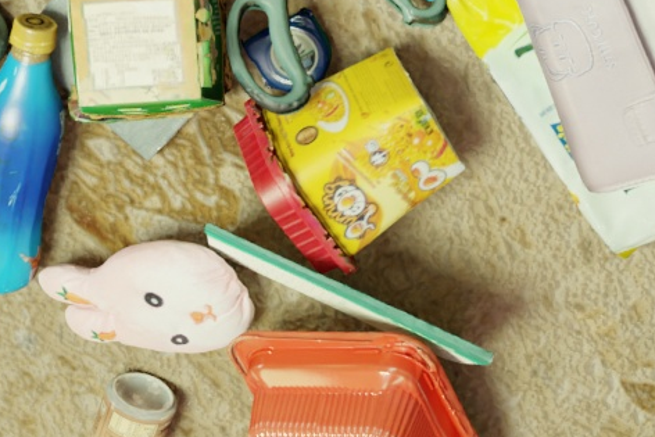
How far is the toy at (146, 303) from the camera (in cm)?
96.5
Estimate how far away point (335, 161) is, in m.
0.816
